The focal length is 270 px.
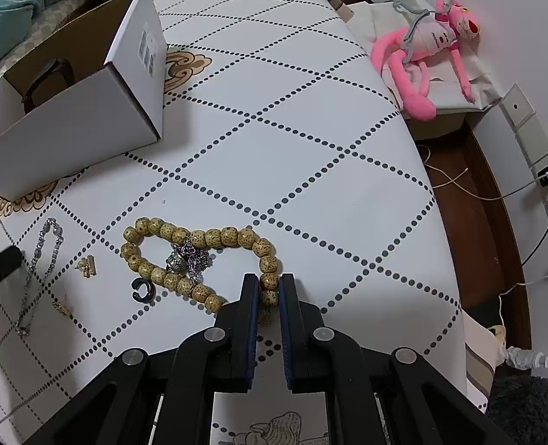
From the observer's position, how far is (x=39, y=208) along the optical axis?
0.507 feet

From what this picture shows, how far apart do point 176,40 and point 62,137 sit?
0.149 meters

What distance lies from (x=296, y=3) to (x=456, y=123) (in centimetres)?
56.6

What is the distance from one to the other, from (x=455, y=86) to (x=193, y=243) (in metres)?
0.683

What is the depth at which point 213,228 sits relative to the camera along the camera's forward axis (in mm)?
143

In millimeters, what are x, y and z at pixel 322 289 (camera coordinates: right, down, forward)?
(24, 34, 130)

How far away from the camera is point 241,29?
19.8cm

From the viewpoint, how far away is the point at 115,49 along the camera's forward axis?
96mm

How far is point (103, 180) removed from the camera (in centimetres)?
15.7

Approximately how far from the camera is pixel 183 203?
14.8 cm

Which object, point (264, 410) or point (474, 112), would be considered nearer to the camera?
point (264, 410)

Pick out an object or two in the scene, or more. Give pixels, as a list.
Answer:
- wooden bead bracelet (201, 241)

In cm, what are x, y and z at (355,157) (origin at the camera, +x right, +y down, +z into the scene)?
(4.9, -3.8, 15.1)

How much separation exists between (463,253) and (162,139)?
70.3cm

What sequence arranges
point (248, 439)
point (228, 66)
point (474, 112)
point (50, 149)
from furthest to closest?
point (474, 112)
point (228, 66)
point (50, 149)
point (248, 439)

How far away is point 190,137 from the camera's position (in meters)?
0.162

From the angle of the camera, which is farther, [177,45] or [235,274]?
[177,45]

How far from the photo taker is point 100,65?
18.3 centimetres
